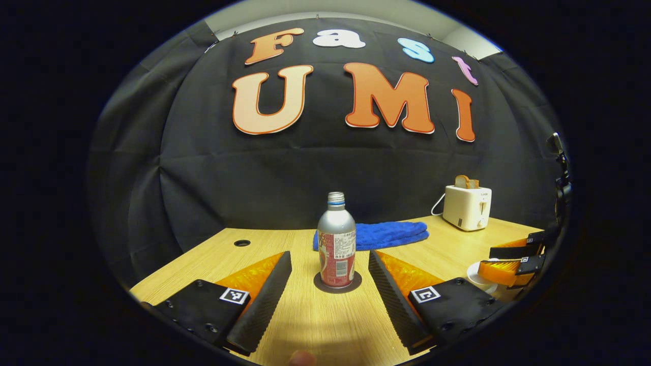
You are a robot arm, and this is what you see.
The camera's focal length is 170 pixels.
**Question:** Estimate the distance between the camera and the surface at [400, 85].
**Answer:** 0.398 meters

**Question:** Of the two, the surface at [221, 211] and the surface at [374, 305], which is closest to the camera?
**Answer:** The surface at [374, 305]

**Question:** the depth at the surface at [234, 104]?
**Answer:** 0.400 meters

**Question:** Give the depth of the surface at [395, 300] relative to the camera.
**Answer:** 0.069 meters

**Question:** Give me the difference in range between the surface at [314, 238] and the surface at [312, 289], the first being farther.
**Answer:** 0.198 meters

